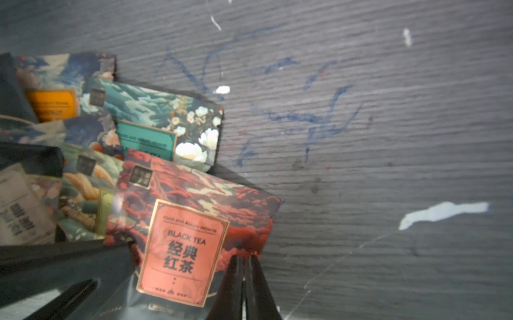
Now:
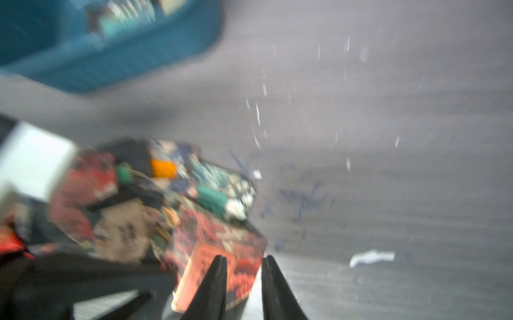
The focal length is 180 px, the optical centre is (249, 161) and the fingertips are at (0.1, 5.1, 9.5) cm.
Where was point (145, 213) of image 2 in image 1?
[37, 187]
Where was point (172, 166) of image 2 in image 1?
[70, 97]
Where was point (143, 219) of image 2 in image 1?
[37, 196]
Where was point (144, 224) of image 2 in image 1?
[42, 204]
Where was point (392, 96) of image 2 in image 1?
out of view
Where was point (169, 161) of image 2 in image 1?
[63, 91]
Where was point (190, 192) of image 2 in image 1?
[106, 140]
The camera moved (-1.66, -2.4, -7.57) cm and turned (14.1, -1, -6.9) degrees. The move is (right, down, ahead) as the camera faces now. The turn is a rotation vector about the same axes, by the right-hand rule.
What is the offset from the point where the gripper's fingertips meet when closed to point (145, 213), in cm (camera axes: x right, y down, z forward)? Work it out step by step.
Match in image 1: (37, 187)
Lens distortion: small
Without the rotation = (37, 187) rotated by (-14.1, 1, 6.9) degrees = (30, 206)
Disparity in x = 30 - 145 = -115 px
Pixels from centre = 30 - 249 = -219 px
Depth = (focal length × move right - pixels from centre × move ahead) / disparity = (180 × (-1.66) - (-219) × (-7.57)) / (-115) = (-298.8 - 1657.83) / (-115) = -1956.63 / (-115) = 17.0 cm
Right of the camera ≈ -9.8 cm
Down from the camera ≈ 4.6 cm
From the fingertips = (right, down, depth) - fingertips = (-9.8, 4.6, 17.0) - (0.1, 5.1, 9.5) = (-9.9, -0.5, 7.5) cm
If I closed now, would that point be between the fingertips? no
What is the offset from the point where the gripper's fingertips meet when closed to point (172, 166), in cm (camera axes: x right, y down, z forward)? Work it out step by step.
Match in image 1: (70, 97)
Lens distortion: small
Without the rotation = (70, 97) rotated by (-14.1, 1, 6.9) degrees = (93, 126)
Disparity in x = 93 - 172 = -79 px
Pixels from centre = 93 - 249 = -156 px
Depth = (focal length × move right - pixels from centre × move ahead) / disparity = (180 × (-1.66) - (-156) × (-7.57)) / (-79) = (-298.8 - 1180.92) / (-79) = -1479.72 / (-79) = 18.7 cm
Right of the camera = (x - centre x) × depth / focal length = (172 - 249) × 18.7 / 180 = -8.0 cm
Down from the camera = (y - centre y) × depth / focal length = (166 - 161) × 18.7 / 180 = 0.5 cm
From the fingertips = (right, down, depth) - fingertips = (-8.0, 0.5, 18.7) - (0.1, 5.1, 9.5) = (-8.1, -4.6, 9.2) cm
If I closed now, would that point be between the fingertips? no
